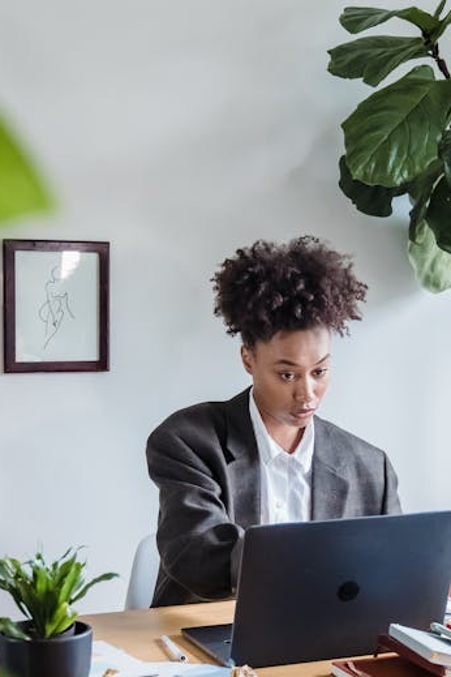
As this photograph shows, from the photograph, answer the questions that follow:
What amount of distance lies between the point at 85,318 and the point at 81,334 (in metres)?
0.04

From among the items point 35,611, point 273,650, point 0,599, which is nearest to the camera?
point 35,611

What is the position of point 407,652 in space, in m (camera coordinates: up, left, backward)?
(-0.48, -0.28, -1.91)

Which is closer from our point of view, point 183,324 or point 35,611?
point 35,611

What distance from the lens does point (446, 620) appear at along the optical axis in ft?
7.00

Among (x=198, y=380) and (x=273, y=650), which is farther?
(x=198, y=380)

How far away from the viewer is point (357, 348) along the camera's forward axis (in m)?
3.29

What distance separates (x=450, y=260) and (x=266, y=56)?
0.69 m

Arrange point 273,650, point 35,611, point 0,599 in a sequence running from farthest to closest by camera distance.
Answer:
point 0,599 → point 273,650 → point 35,611

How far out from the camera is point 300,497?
8.86 feet

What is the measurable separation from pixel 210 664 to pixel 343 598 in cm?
25

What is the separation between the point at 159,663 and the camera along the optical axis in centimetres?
204

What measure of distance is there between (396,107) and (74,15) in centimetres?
79

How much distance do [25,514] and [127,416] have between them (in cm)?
34

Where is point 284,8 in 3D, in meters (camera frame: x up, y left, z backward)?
(0.83, -0.15, -3.24)

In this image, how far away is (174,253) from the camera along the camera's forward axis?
124 inches

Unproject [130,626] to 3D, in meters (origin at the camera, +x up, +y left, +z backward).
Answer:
(-0.52, 0.17, -2.29)

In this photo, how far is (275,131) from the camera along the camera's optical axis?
10.6 ft

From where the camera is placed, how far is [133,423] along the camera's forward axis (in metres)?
3.12

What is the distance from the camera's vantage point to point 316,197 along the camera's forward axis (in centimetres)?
326

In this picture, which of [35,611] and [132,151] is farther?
[132,151]

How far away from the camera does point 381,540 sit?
1.93 m

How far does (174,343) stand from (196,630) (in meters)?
1.07
